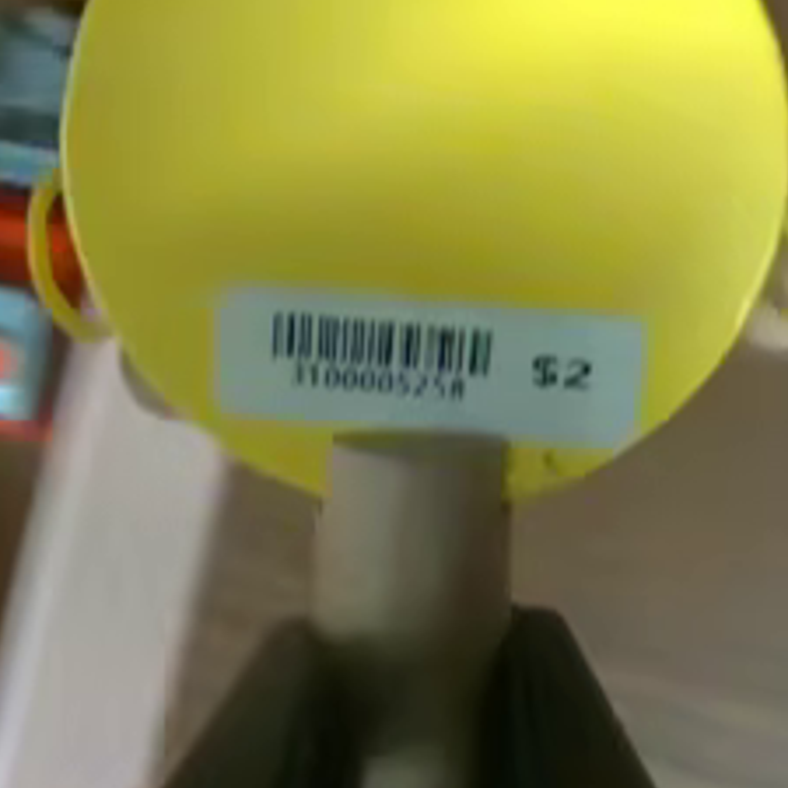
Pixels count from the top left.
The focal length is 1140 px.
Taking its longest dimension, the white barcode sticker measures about 30 mm.
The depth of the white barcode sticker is 80 mm.
